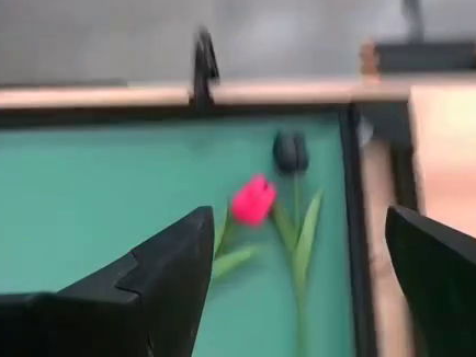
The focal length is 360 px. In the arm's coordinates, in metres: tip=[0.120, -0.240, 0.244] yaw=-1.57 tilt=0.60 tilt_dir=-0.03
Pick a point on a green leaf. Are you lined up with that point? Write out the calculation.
Green leaf: at (303, 253)
Where the gripper would land, going straight down: (278, 237)
Offset right in the image ≈ 0.024 m
Offset up in the image ≈ -0.015 m
Image right, in the arm's axes = (cos(yaw), sin(yaw)) = (cos(-1.57), sin(-1.57)) = (0.001, -1.000)
Image up, in the arm's axes = (-sin(yaw), cos(yaw)) = (1.000, 0.001)
Move = offset right · image right + offset up · image up = 0.024 · (0.001, -1.000) + (-0.015) · (1.000, 0.001) = (-0.015, -0.024) m
New position = tip + move = (0.120, -0.240) + (-0.015, -0.024) = (0.105, -0.264) m
Distance to move = √((-0.015)² + (-0.024)²) = 0.028 m
Lined up (within 0.02 m)? 0.028 ≥ 0.02, so no
